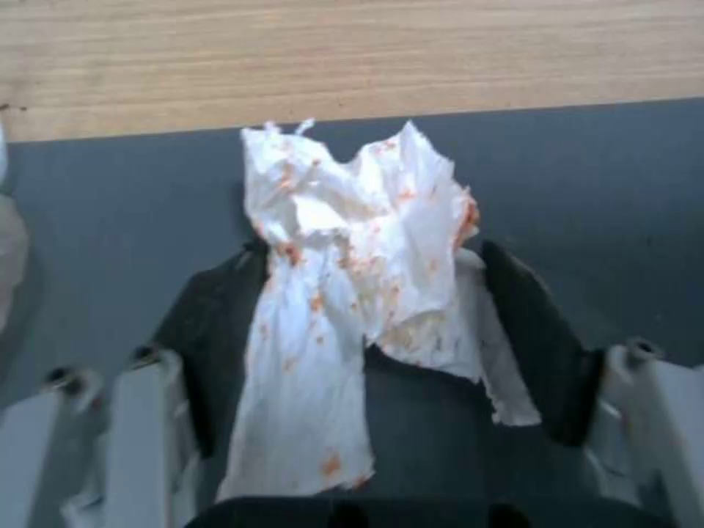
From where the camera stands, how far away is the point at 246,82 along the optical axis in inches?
6.52

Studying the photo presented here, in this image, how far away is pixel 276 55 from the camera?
17.8 cm

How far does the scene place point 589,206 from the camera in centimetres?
13.9

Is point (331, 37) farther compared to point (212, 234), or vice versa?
point (331, 37)

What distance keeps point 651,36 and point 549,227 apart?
0.529 ft

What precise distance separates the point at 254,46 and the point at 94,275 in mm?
114

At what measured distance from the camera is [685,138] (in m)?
0.163

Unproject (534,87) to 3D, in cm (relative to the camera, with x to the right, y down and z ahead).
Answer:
(9.1, -6.5, 17.7)

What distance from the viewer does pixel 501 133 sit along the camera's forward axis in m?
0.157

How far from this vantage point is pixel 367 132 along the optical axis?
15.4 cm

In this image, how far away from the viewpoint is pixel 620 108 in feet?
0.565

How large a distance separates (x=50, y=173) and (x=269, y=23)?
4.55 inches

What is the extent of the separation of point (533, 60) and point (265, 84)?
0.140 metres

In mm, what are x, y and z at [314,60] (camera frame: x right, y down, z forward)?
(-19, -75, 177)

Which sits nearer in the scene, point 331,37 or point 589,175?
point 589,175

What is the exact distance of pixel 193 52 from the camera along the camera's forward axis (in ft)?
0.572

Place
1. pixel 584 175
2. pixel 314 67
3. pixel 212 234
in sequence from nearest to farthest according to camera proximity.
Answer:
1. pixel 212 234
2. pixel 584 175
3. pixel 314 67

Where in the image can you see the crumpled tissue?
[360, 293]
